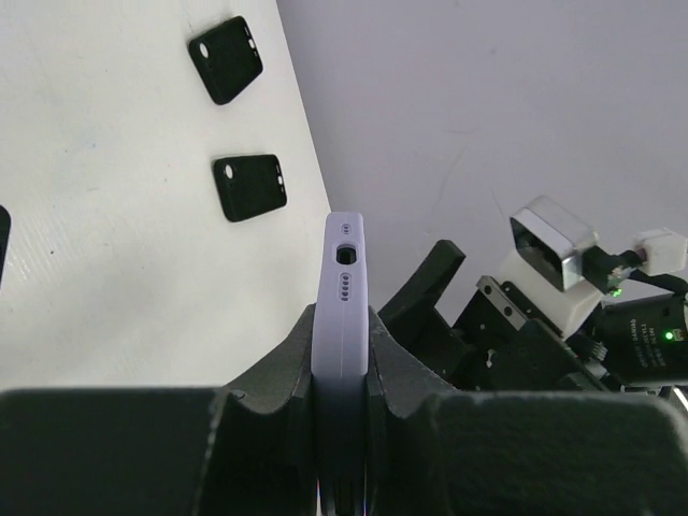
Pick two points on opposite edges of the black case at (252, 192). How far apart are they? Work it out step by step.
Actual size ≈ 7.2 cm
Edge pixels: (243, 157), (258, 214)
Apparent size = √((258 − 243)² + (214 − 157)²) = 59 px
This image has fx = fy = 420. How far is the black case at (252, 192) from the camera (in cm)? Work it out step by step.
Distance from the camera = focal length × actual size / apparent size = 420 × 7.2 / 59 = 51.3 cm
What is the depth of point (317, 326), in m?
0.096
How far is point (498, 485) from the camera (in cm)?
3.0
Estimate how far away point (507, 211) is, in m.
0.767
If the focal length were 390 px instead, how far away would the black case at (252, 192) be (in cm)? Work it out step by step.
Distance from the camera = focal length × actual size / apparent size = 390 × 7.2 / 59 = 47.6 cm
